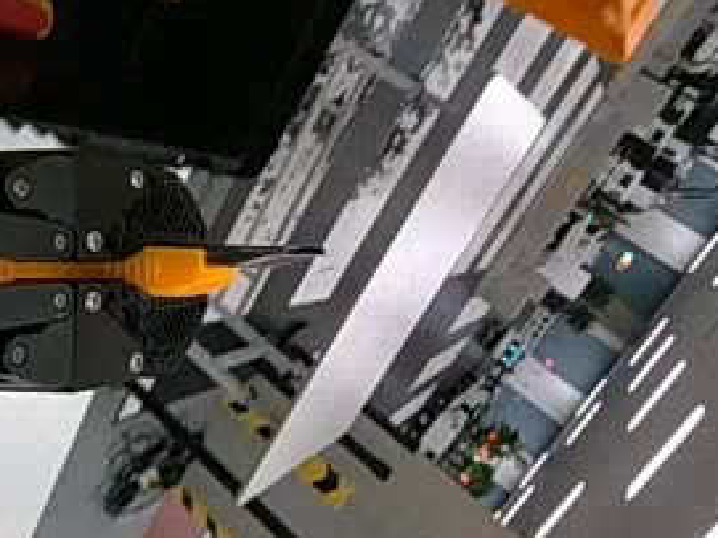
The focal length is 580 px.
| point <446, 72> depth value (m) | 2.68 |
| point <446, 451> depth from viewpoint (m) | 10.95 |
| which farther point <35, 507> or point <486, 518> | point <486, 518> |
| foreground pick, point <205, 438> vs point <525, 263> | point <205, 438> |
